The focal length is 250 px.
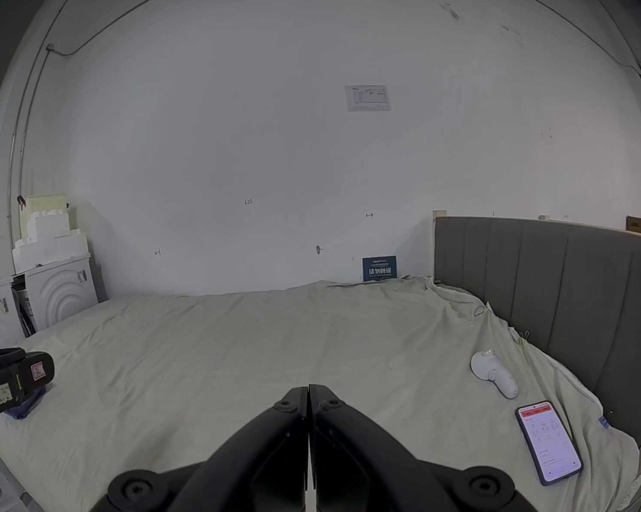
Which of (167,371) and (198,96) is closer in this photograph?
(167,371)

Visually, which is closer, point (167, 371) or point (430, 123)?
point (167, 371)

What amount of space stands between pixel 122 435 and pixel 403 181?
1392 mm

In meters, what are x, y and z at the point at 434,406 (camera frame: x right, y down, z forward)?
(0.200, 0.252, 0.337)

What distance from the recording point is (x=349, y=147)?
3.820 feet

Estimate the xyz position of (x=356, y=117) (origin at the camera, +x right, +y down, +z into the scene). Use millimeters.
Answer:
(189, -717, 1138)

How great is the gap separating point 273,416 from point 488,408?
43.2cm

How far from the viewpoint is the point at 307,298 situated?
0.98m

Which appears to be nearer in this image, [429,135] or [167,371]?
[167,371]

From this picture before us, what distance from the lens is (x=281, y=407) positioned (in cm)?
7.8

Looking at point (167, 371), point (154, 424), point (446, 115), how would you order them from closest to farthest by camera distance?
1. point (154, 424)
2. point (167, 371)
3. point (446, 115)

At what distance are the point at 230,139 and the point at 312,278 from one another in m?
0.87

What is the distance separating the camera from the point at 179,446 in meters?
0.27

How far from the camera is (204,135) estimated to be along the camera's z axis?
1.18 meters

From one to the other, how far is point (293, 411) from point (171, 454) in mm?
390

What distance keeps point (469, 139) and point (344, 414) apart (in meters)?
1.50

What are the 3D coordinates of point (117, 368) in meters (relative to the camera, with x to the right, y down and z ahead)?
(-0.566, 0.296, 0.472)

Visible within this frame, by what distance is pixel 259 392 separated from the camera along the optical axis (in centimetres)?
42.4

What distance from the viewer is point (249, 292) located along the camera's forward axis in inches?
45.02

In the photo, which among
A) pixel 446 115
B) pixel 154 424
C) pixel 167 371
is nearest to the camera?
pixel 154 424

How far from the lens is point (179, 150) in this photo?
3.911 feet

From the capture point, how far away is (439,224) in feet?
3.39

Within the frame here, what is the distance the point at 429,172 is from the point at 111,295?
2201mm
